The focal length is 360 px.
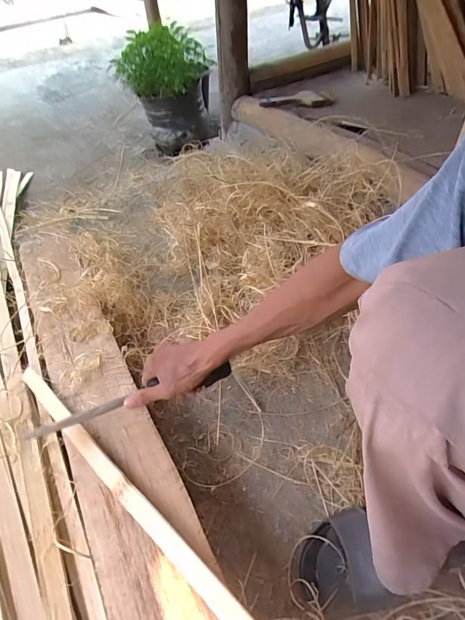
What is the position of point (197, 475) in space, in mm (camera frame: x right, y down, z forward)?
(-55, 262, 575)

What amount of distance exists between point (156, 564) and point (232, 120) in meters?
1.186

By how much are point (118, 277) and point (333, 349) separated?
1.457 ft

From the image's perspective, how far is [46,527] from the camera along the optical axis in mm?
474

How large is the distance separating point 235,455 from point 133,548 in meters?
0.206

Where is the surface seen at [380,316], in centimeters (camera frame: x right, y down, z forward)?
(7.6, 0.4, 18.7)

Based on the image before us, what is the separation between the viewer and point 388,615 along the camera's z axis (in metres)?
0.434

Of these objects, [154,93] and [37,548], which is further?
[154,93]

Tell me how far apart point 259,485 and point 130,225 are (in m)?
0.768

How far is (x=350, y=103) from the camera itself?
109.9cm

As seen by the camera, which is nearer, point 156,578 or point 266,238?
point 156,578

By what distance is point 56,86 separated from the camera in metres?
2.045

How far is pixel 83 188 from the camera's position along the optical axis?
1282 mm

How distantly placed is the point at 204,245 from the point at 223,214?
8.9 cm

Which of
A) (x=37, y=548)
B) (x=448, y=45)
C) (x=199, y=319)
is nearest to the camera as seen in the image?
(x=37, y=548)

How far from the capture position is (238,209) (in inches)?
34.16

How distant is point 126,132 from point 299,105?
88.5 centimetres

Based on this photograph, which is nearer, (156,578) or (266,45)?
(156,578)

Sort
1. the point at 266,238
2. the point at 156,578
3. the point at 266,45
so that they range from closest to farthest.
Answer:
1. the point at 156,578
2. the point at 266,238
3. the point at 266,45

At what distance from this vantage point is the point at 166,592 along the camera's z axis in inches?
15.69

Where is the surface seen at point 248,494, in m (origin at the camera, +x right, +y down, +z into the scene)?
(0.025, 0.281, 0.555)

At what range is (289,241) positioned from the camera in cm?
80.9

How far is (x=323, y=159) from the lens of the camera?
88.5 cm
